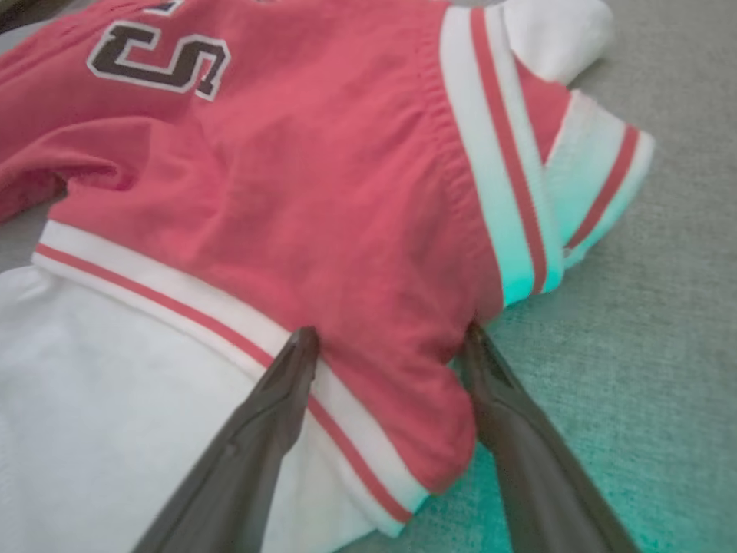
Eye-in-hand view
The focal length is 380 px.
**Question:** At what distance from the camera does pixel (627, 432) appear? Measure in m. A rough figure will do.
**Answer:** 0.09

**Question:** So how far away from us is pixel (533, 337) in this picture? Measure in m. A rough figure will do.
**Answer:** 0.10

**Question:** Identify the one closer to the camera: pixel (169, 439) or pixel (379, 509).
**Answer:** pixel (379, 509)

